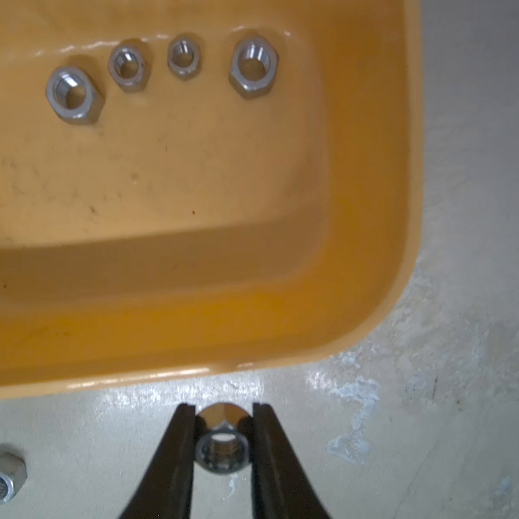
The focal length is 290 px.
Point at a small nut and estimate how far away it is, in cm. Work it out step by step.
Pixel: (75, 98)
Opposite edges: (54, 110), (92, 83)
Size in the image = √((92 - 54)² + (110 - 83)²) = 47 px
True size ≈ 2.4 cm
Distance from the camera = focal length · true size / size in the image = 290 · 2.4 / 47 = 14.8 cm
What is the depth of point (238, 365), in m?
0.120
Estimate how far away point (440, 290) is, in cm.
18.5
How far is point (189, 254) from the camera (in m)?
0.175
